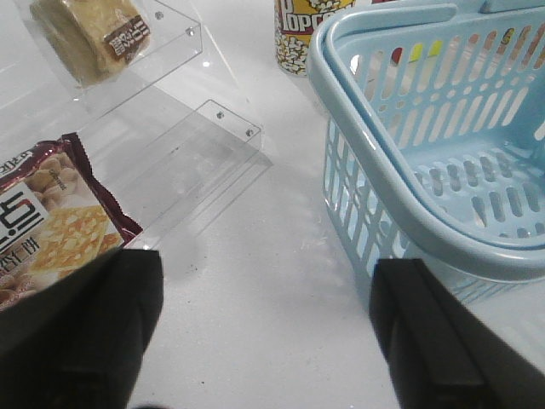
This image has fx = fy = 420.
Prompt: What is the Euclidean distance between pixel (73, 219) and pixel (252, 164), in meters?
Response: 0.201

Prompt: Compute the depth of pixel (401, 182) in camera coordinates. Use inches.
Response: 8.8

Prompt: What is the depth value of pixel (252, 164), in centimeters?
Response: 47.1

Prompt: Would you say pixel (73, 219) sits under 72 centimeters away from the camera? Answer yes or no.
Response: Yes

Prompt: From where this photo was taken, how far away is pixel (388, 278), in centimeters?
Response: 9.9

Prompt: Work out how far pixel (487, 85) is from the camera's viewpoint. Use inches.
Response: 16.6

